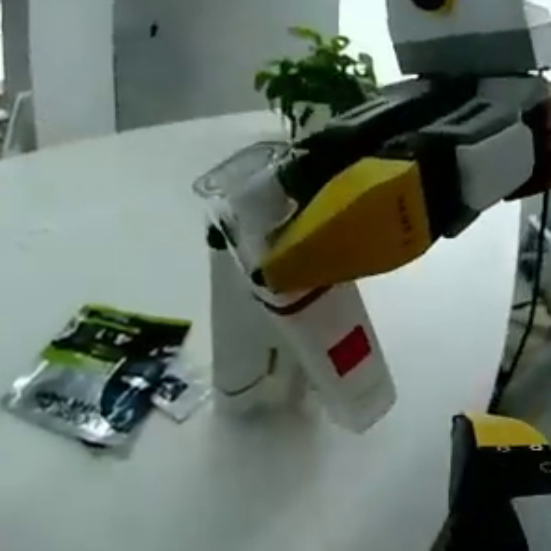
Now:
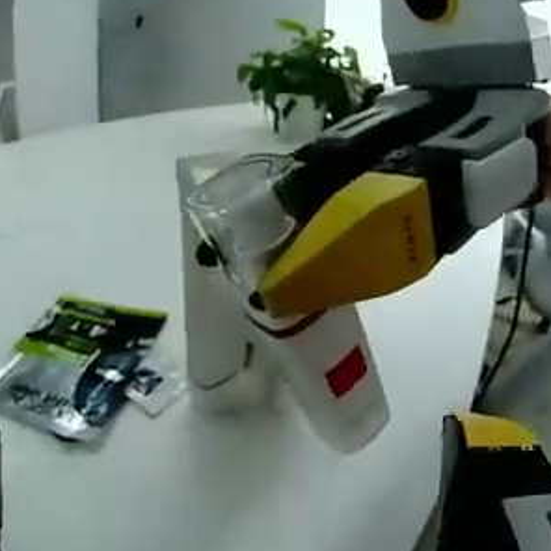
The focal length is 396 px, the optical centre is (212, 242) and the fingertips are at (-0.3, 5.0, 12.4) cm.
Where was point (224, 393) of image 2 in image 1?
[248, 398]
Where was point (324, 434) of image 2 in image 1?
[338, 419]
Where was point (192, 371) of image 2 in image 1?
[217, 378]
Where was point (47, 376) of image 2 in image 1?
[74, 384]
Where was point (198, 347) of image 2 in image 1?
[221, 352]
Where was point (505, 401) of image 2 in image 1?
[522, 405]
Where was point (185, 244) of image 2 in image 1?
[208, 248]
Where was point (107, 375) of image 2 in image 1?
[132, 382]
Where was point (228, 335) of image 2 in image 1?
[253, 342]
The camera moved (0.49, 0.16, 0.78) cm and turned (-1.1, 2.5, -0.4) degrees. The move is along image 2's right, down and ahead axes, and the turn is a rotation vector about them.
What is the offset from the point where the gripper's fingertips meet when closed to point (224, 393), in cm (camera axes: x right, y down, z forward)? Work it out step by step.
Same point in image 1: (248, 398)
Lens distortion: small
Corrected for the turn = (248, 398) rotated by (1.1, -2.5, 0.4) degrees = (229, 389)
Shift in x = 229 - 224 = 5 px, too small to triangulate
Depth by eye ≈ 26.1 cm
Right of the camera ≈ 0.8 cm
Down from the camera ≈ 10.5 cm
From the fingertips = (right, down, depth) - fingertips = (0.8, 10.5, 26.1) - (-0.3, 5.0, 12.4) = (1.1, 5.5, 13.7) cm
If I closed now, would that point be between the fingertips? no
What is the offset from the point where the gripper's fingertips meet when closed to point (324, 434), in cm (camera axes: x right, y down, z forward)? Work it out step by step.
Same point in image 1: (338, 419)
Lens distortion: too large to triangulate
Depth by eye ≈ 13.3 cm
Right of the camera ≈ 4.2 cm
Down from the camera ≈ 7.3 cm
From the fingertips = (right, down, depth) - fingertips = (4.2, 7.3, 13.3) - (-0.3, 5.0, 12.4) = (4.5, 2.3, 0.9) cm
If I closed now, would that point be between the fingertips? no
